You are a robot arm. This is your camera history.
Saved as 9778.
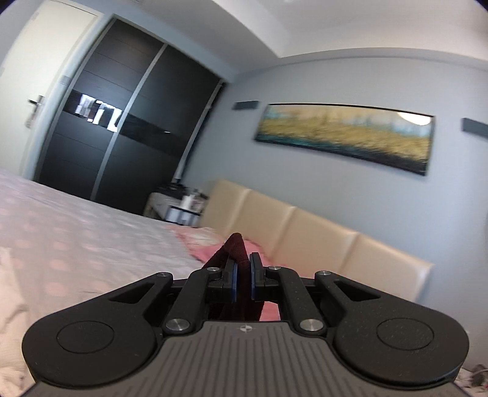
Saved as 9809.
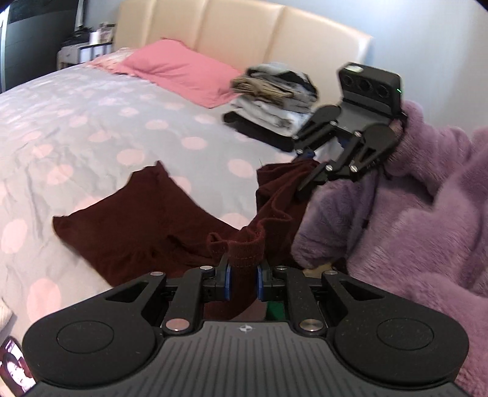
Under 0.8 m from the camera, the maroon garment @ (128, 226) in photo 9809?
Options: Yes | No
Yes
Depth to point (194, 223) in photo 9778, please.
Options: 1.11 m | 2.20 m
2.20 m
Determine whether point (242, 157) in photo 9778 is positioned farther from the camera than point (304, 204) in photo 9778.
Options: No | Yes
Yes
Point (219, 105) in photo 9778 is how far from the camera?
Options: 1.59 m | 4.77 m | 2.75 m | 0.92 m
2.75 m
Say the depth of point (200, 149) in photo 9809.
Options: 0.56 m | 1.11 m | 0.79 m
0.56 m
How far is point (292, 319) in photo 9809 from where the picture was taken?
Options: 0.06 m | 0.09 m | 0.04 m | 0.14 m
0.06 m
